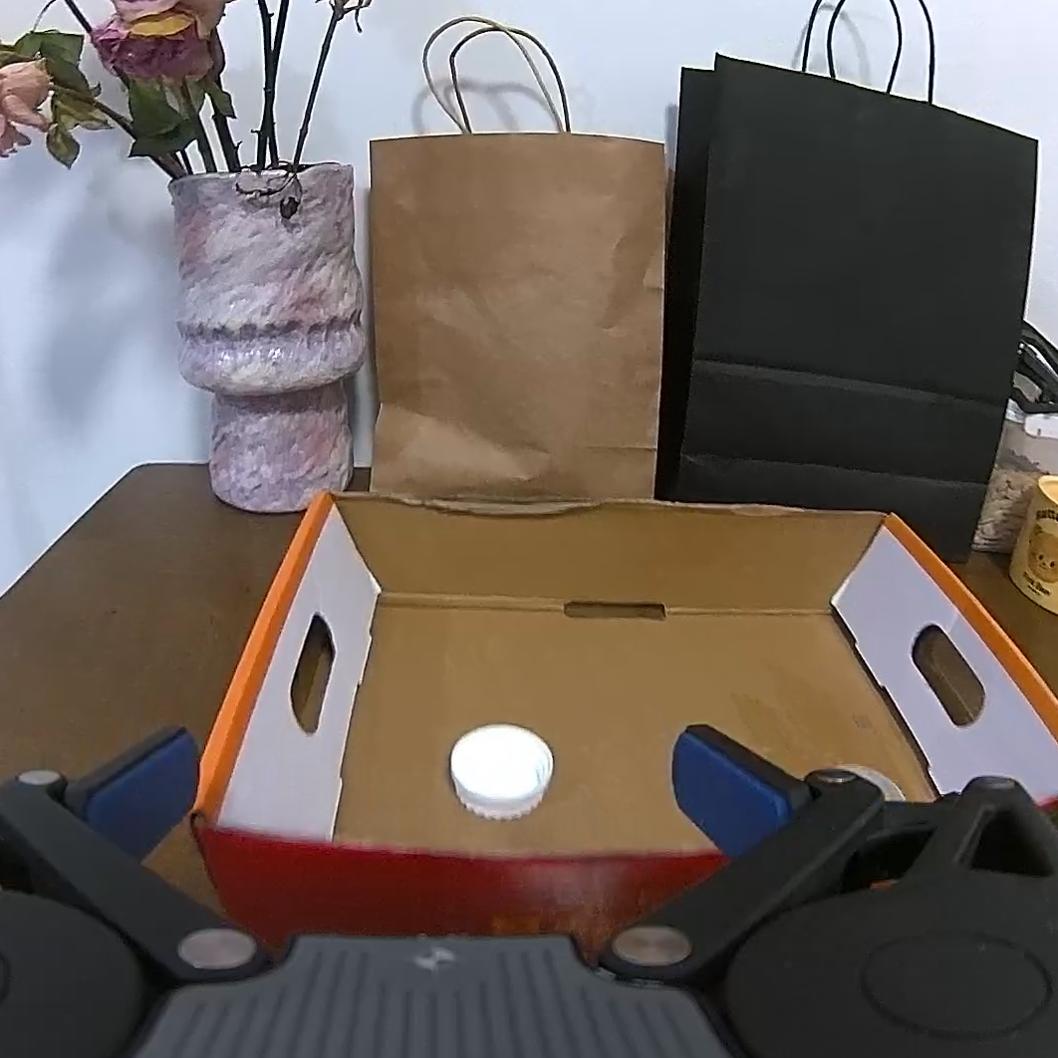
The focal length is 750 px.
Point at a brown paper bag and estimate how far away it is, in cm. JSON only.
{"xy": [518, 250], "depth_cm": 46.6}
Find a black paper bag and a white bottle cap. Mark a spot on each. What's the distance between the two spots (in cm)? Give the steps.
Black paper bag: at (850, 232), depth ≈ 38.7 cm
White bottle cap: at (501, 767), depth ≈ 29.3 cm
Offset in the image plane ≈ 37.2 cm
Depth offset = 38.7 − 29.3 = 9.4 cm
Total distance = √(offset in the image plane² + depth offset²) = √(37.2² + 9.4²) = 38.4 cm
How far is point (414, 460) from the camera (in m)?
0.538
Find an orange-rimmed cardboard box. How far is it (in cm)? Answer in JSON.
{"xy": [606, 629], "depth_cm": 40.1}
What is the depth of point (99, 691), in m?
0.351
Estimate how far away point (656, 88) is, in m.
0.449
